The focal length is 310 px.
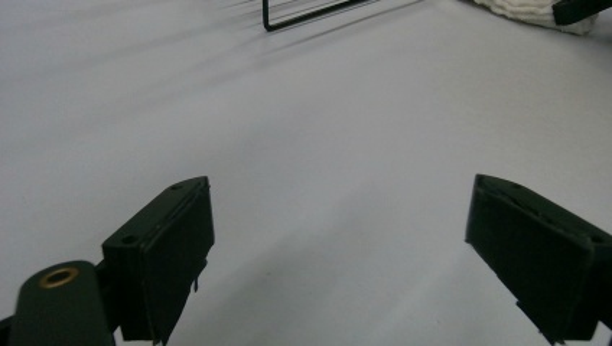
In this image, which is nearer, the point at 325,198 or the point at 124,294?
the point at 124,294

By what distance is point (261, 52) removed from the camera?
0.234m

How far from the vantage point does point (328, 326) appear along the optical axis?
12.4 cm

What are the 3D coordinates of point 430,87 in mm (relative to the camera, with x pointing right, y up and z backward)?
(89, 62, -225)

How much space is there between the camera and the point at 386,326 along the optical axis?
0.411 ft

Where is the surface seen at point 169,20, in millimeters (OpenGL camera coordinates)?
(-109, 122, -249)

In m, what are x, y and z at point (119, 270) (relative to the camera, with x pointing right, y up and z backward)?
(-0.037, -0.019, -0.062)

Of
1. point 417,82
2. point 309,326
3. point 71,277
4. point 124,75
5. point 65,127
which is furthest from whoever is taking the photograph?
point 417,82

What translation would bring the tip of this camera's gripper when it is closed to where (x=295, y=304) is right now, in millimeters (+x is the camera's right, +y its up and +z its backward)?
(-14, -46, -14)

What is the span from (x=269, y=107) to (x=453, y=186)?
11.8 cm

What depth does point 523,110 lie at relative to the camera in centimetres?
21.7

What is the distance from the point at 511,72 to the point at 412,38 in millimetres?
83

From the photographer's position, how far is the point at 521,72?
246 millimetres

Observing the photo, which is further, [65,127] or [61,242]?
[65,127]

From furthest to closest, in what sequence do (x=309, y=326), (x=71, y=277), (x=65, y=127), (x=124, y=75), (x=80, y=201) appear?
(x=124, y=75), (x=65, y=127), (x=80, y=201), (x=309, y=326), (x=71, y=277)

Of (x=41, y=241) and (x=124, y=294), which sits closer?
(x=124, y=294)

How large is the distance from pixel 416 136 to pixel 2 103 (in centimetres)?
24.5

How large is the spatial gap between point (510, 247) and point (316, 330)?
0.078 metres

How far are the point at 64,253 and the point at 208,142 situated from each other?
83mm

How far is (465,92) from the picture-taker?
22.4 centimetres

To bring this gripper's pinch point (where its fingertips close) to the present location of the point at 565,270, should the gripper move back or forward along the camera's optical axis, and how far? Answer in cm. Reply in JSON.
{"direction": "back", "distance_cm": 4.9}

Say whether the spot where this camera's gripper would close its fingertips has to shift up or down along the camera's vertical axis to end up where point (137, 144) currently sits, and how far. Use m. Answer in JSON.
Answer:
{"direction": "up", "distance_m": 0.023}

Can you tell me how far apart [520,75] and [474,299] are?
0.639ft

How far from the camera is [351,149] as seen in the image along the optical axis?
0.182 m

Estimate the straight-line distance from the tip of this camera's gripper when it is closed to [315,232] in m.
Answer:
0.041

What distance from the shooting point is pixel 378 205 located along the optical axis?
0.525ft

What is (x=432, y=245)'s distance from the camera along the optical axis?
0.488ft
